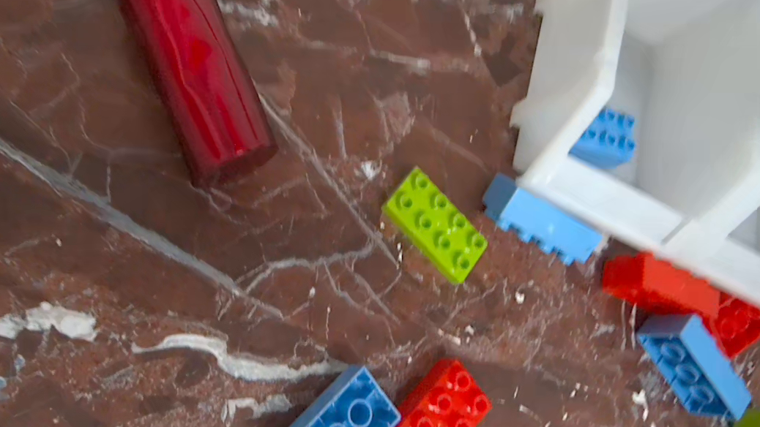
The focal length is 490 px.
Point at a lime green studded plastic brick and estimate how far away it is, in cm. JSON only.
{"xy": [422, 210], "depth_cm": 29.5}
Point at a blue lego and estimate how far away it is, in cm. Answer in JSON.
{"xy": [348, 420], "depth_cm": 24.7}
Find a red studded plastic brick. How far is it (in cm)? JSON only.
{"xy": [446, 405], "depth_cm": 26.6}
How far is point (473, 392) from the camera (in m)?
0.275
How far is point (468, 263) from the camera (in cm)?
29.3
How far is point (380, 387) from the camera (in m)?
0.253
